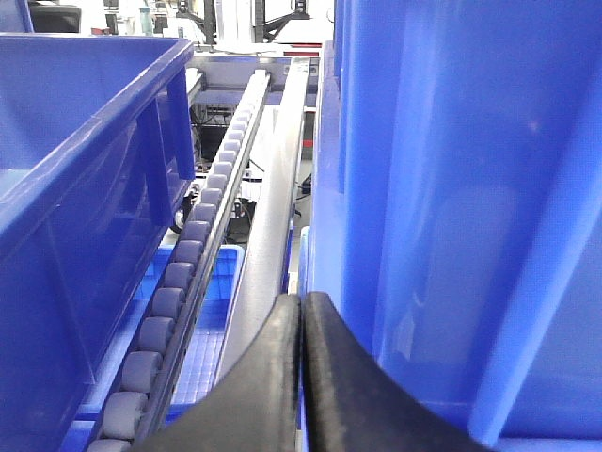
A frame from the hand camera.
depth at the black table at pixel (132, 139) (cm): No black table visible
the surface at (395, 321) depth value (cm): 14
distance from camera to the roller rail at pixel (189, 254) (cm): 41
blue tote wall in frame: 1
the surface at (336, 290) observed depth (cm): 16
